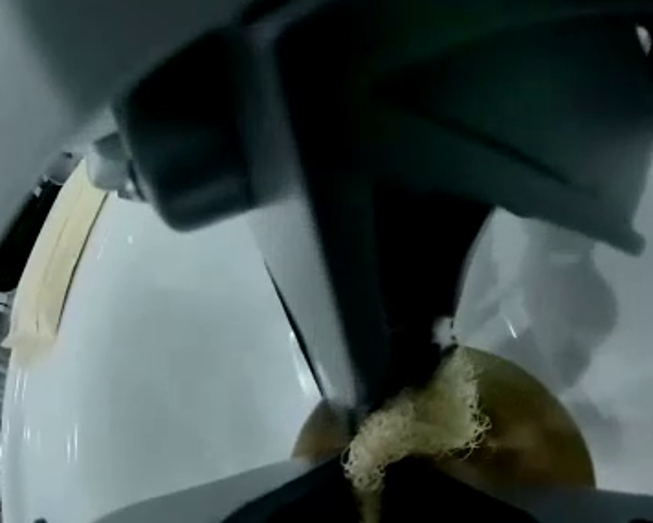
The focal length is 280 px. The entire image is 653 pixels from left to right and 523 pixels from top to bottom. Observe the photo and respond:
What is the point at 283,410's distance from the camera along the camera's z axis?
0.15 m

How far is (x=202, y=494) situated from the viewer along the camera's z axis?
4.5 centimetres

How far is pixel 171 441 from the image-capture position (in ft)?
0.34

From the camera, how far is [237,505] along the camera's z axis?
0.134ft

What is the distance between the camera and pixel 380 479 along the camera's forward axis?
5.9 centimetres

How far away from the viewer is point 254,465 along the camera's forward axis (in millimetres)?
120

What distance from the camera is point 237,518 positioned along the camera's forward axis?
3.8 cm

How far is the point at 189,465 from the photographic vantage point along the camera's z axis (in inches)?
3.97
